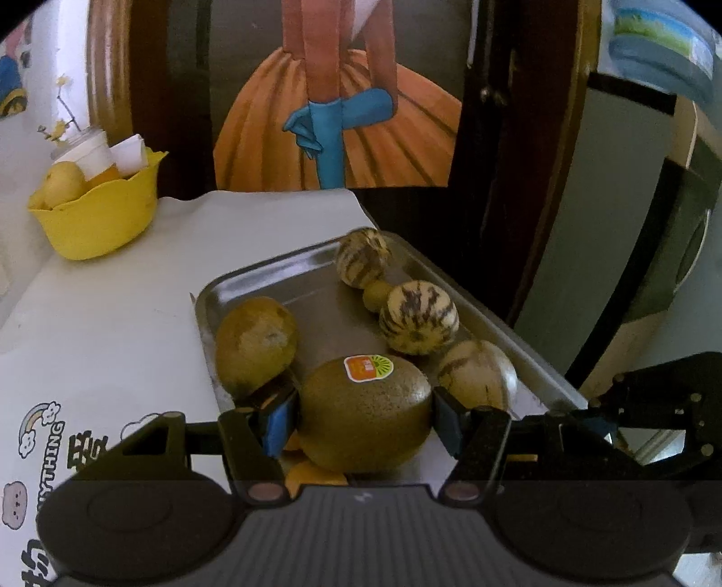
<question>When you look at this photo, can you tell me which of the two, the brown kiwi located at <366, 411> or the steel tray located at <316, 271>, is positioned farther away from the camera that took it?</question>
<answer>The steel tray.</answer>
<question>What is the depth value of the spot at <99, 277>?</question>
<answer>Roughly 29.9 cm.</answer>
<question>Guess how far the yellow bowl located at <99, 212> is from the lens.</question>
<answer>Roughly 27.7 cm.</answer>
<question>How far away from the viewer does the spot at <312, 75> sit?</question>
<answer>Roughly 57.6 cm.</answer>
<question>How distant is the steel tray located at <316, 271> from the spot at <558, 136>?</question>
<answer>Roughly 65.7 cm.</answer>
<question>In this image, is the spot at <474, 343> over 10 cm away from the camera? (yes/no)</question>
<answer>Yes.</answer>
